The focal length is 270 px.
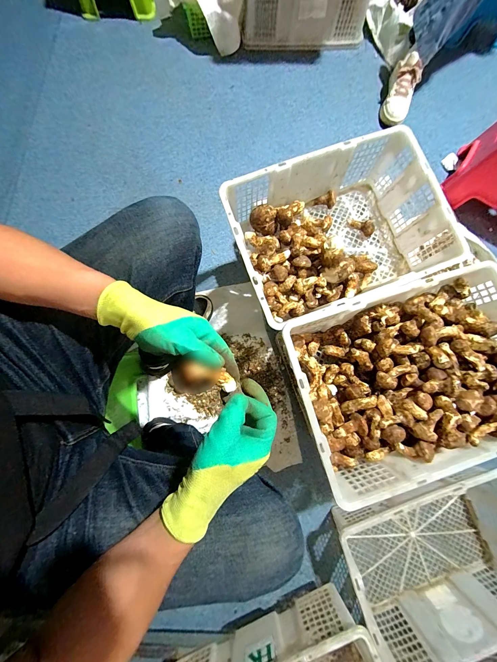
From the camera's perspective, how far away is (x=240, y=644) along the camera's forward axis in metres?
0.630

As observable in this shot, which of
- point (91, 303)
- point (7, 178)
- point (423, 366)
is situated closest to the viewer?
point (91, 303)

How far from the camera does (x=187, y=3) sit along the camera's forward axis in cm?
102.7

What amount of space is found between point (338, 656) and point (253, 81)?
189.7 centimetres

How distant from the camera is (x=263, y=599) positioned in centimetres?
78.1

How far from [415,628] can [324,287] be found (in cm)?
96.8

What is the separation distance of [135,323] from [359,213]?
73.9cm

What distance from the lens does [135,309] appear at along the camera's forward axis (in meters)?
0.317

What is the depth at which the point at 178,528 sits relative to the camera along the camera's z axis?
10.86 inches

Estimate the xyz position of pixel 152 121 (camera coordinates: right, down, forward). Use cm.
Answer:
(-37.6, -82.2, 103.7)

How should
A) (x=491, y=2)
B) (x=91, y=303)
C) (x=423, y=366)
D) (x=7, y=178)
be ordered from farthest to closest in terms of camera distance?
(x=491, y=2) → (x=7, y=178) → (x=423, y=366) → (x=91, y=303)

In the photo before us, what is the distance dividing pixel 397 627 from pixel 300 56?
206.2cm

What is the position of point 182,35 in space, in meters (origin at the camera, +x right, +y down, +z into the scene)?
(-0.280, -1.255, 1.124)

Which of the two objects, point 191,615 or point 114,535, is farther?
point 191,615

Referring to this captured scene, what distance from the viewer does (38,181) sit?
3.158 feet

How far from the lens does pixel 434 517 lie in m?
0.847

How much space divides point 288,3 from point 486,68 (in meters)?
0.995

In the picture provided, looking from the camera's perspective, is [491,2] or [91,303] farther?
[491,2]

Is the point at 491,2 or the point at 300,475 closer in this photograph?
the point at 300,475

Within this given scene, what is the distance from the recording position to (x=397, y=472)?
52.2 centimetres

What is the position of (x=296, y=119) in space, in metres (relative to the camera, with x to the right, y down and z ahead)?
(0.190, -0.849, 1.063)

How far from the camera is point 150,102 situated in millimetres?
1050

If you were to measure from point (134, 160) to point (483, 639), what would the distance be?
1790mm
